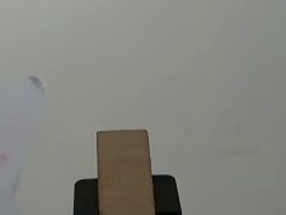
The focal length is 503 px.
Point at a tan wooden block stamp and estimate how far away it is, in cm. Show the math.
Location: (125, 204)
Edge pixels: (99, 210), (154, 207)
Span in the image = √((154 − 99)² + (210 − 207)²) = 55 px
Actual span ≈ 1.6 cm
Distance from the camera = focal length × actual span ÷ span in the image = 503 × 1.6 ÷ 55 = 14.6 cm
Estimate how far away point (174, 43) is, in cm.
37.3
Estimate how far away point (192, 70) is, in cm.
35.2
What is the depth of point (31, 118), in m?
0.34
